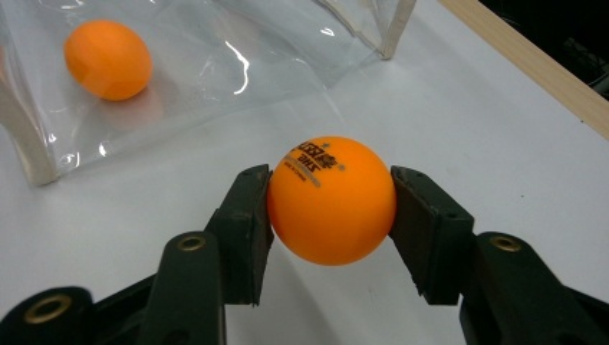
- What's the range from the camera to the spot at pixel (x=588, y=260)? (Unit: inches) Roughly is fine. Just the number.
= 7
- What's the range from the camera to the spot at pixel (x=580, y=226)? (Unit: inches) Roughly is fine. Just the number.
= 8
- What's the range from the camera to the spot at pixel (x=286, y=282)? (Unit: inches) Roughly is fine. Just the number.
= 6
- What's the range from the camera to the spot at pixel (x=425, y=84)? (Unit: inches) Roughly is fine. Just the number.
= 9
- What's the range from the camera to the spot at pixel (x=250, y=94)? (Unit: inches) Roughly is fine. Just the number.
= 8
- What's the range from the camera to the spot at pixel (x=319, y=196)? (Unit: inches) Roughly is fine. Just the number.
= 3
